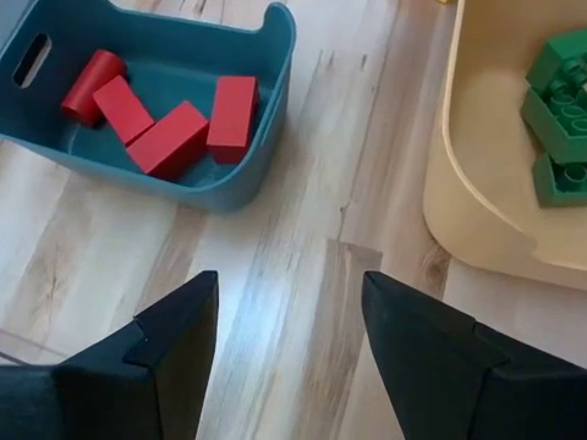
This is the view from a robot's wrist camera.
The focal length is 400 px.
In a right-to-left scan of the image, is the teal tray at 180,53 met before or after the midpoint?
after
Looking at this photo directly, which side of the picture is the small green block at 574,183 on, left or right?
right
